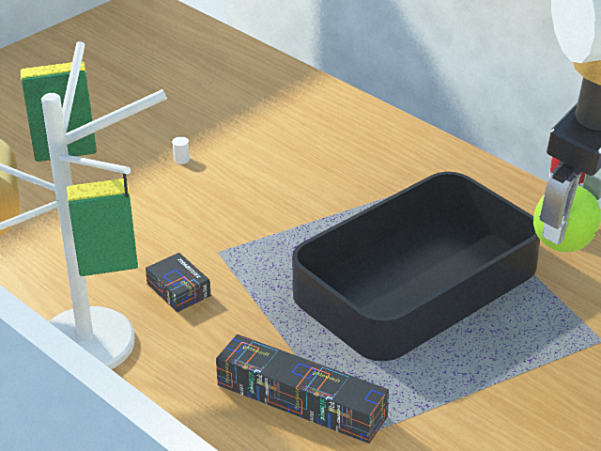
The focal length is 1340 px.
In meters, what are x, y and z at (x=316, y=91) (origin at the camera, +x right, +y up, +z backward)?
(0.024, 0.196, -1.965)

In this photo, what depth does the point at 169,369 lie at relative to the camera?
4.916ft

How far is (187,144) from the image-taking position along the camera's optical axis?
1.807 meters

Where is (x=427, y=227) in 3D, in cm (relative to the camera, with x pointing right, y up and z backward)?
(16.1, -0.3, -169.5)

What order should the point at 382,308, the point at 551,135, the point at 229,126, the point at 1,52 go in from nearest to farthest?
the point at 551,135 → the point at 382,308 → the point at 229,126 → the point at 1,52

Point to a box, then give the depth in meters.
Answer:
[177,282], 1.578 meters

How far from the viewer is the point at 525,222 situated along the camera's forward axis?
1624 millimetres

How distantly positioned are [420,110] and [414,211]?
52.4 cm

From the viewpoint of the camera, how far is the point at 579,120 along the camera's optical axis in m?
1.354

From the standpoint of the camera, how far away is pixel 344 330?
4.983 feet

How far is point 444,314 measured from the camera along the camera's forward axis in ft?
5.012

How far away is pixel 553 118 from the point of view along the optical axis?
1982 millimetres

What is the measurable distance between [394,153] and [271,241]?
25.4 cm

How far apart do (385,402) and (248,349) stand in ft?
0.534

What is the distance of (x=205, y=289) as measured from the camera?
158.6cm

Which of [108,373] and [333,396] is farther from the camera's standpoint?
[333,396]

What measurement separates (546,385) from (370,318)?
0.678ft

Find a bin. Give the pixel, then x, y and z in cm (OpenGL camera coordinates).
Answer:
[414, 264], at (13.9, -4.8, -163.6)

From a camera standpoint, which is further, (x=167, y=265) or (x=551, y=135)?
(x=167, y=265)
